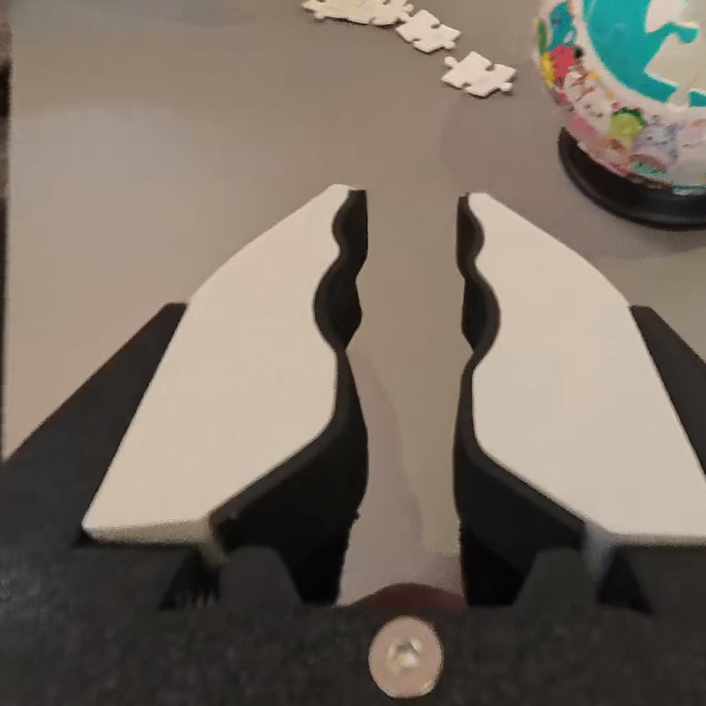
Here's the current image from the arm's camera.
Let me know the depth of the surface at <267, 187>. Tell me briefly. Roughly 10.5 inches from the viewpoint.
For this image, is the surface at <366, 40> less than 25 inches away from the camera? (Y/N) Y.
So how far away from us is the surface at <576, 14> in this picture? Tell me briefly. I'd say 6.6 inches.
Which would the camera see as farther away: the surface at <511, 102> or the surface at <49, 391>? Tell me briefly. The farther one is the surface at <511, 102>.
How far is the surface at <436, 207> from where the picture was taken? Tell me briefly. Depth: 9.8 inches.
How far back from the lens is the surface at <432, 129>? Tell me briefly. Close to 10.6 inches.
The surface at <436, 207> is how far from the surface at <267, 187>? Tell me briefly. About 3.1 inches, straight-line.
